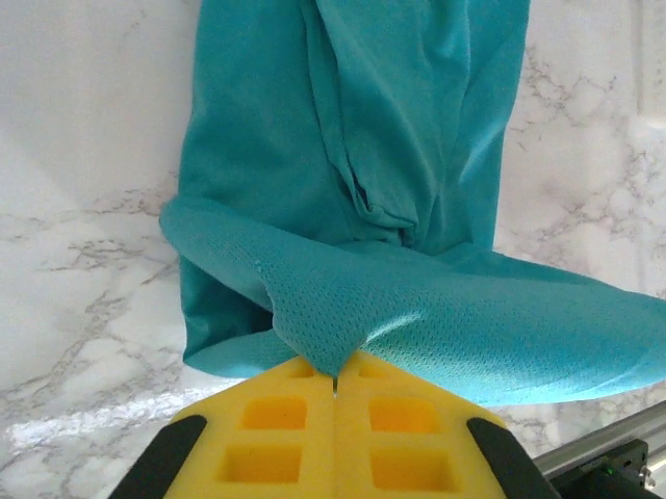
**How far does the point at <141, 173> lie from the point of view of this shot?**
Roughly 20.0 centimetres from the viewpoint.

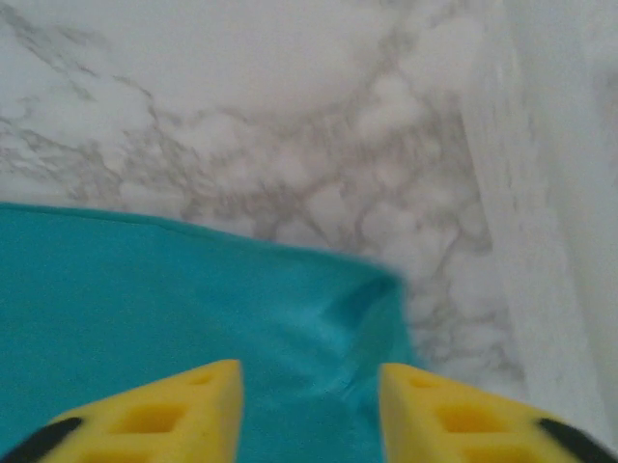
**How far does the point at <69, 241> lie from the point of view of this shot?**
Roughly 17.1 centimetres from the viewpoint.

